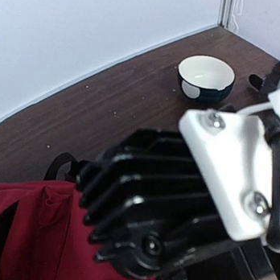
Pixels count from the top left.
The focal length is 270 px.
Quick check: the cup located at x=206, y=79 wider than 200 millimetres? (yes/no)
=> no
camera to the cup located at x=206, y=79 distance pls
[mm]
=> approximately 513 millimetres
